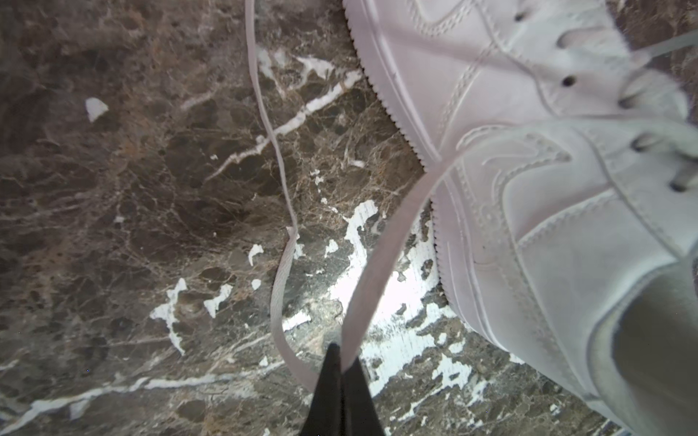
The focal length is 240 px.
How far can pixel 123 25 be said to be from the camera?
0.113 metres

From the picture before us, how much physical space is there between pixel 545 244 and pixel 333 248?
0.349ft

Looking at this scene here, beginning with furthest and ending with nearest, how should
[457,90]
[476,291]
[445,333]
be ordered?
[445,333], [476,291], [457,90]

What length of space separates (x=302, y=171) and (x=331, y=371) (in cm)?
10.2

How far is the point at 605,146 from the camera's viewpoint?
78mm

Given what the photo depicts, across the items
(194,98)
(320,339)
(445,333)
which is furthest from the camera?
(445,333)

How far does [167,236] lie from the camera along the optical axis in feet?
0.434

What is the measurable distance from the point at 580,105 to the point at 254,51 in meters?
0.142

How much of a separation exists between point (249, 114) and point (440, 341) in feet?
0.666

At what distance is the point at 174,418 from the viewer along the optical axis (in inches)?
5.91

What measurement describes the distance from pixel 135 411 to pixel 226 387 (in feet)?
0.171

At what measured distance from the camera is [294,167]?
145 millimetres

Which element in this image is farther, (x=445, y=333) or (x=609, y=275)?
(x=445, y=333)

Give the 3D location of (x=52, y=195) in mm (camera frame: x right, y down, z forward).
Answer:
(-148, -10, 115)

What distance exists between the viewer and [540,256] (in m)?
0.100

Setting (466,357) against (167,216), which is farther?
(466,357)

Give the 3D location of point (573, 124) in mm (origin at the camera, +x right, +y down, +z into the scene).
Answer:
(71, -28, 81)

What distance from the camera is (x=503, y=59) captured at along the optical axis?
88 mm

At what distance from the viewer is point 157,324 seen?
0.454 feet

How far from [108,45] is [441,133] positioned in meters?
0.164

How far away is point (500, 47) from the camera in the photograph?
88 mm

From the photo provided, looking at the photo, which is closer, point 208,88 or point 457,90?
point 457,90

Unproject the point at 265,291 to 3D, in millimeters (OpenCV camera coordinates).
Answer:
(-53, 43, 152)
